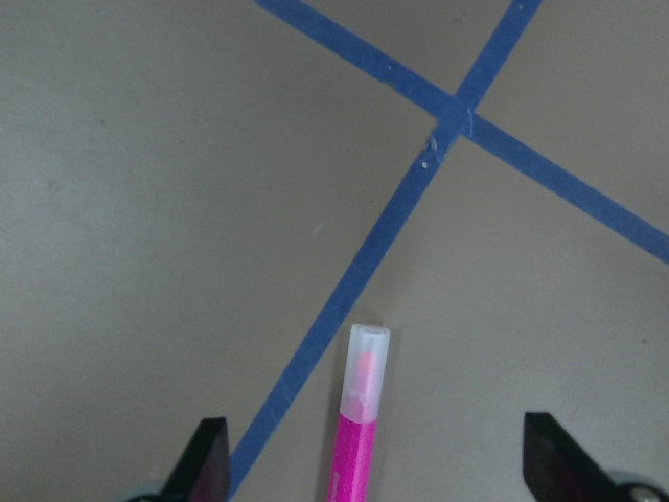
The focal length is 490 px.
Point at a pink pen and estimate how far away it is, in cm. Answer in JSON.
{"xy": [368, 342], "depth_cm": 18.7}
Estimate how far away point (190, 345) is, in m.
0.196
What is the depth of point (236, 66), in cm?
18.5
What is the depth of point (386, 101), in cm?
18.8
